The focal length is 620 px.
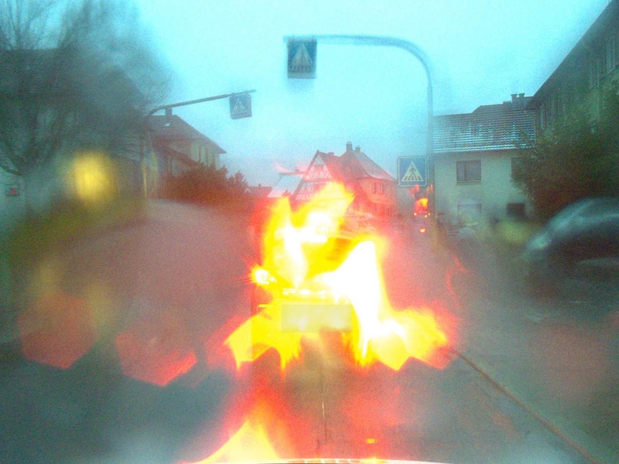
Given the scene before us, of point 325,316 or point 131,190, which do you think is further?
point 131,190

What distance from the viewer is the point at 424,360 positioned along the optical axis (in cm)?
720

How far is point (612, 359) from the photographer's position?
22.5 ft

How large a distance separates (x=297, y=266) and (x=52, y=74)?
40.9ft

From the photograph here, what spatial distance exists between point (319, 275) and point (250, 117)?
17.6m

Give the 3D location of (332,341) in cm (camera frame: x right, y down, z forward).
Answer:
(27, 119, 710)

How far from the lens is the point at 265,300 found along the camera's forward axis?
724 cm

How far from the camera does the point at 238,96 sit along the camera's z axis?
23910 millimetres

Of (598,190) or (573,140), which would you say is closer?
(573,140)

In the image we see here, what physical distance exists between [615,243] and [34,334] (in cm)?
1033

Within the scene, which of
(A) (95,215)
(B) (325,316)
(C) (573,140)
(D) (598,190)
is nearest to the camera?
(B) (325,316)

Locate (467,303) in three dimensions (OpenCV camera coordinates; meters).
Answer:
(2.96, 1.28, 11.72)

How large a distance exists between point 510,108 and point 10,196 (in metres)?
32.9

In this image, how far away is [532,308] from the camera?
10.7 m

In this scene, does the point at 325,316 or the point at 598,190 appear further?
the point at 598,190

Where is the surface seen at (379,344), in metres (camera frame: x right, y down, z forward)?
(0.81, 1.23, 7.18)

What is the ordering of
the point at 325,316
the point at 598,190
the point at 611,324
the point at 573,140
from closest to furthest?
the point at 325,316
the point at 611,324
the point at 573,140
the point at 598,190

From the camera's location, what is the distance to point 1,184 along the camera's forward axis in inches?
1151

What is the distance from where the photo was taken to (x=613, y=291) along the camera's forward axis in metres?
12.4

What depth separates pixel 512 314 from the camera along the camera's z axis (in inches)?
399

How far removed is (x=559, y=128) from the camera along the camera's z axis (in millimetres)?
17644

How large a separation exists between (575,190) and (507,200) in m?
22.4

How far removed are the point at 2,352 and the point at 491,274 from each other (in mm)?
12216
